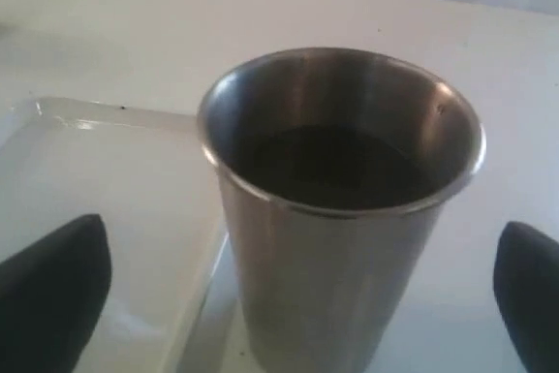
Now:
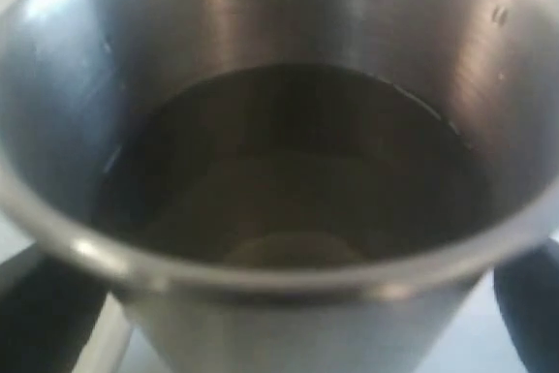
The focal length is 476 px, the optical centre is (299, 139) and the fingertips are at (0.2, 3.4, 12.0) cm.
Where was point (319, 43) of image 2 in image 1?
[349, 117]
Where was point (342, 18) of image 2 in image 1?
[360, 103]
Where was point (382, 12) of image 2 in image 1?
[381, 101]
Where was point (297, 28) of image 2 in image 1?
[337, 108]
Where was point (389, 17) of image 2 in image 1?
[385, 104]
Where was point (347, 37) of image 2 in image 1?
[361, 113]
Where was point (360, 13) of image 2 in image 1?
[370, 101]
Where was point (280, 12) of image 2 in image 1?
[328, 98]
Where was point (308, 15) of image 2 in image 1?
[344, 101]
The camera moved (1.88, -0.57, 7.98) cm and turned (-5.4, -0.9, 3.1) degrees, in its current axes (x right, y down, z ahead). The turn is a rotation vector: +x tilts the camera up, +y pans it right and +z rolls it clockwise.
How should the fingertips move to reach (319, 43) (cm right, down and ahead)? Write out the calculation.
Match in image 1: (349, 117)
Lens distortion: small
With the camera's turn undone = (349, 117) rotated by (5.4, 0.9, -3.1) degrees = (355, 69)
Shift in x = 355 - 319 = 36 px
Pixels from centre = 355 - 299 = 56 px
Depth = (focal length · move right - pixels from centre · move ahead) / shift = (476 · 1.88 - 56 · 7.98) / 36 = (894.88 - 446.88) / 36 = 448 / 36 = 12.4 cm
Right of the camera = (x - centre x) · depth / focal length = (319 - 299) · 12.4 / 476 = 0.5 cm
Down from the camera = (y - centre y) · depth / focal length = (43 - 139) · 12.4 / 476 = -2.5 cm
Offset = (right, down, depth) - fingertips = (0.5, -2.5, 12.4) - (0.2, 3.4, 12.0) = (0.3, -5.9, 0.4) cm
Between the fingers? no
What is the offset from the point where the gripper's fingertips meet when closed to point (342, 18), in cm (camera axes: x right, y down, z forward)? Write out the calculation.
Match in image 1: (360, 103)
Lens distortion: small
With the camera's turn undone = (360, 103) rotated by (5.4, 0.9, -3.1) degrees = (365, 54)
Shift in y = 54 - 18 = 36 px
Pixels from centre = 54 - 139 = -85 px
Depth = (focal length · move down - pixels from centre · move ahead) / shift = (476 · (-0.57) - (-85) · 7.98) / 36 = (-271.32 - (-678.3)) / 36 = 406.98 / 36 = 11.3 cm
Right of the camera = (x - centre x) · depth / focal length = (342 - 299) · 11.3 / 476 = 1.0 cm
Down from the camera = (y - centre y) · depth / focal length = (18 - 139) · 11.3 / 476 = -2.9 cm
Offset = (right, down, depth) - fingertips = (1.0, -2.9, 11.3) - (0.2, 3.4, 12.0) = (0.8, -6.3, -0.7) cm
Between the fingers? no
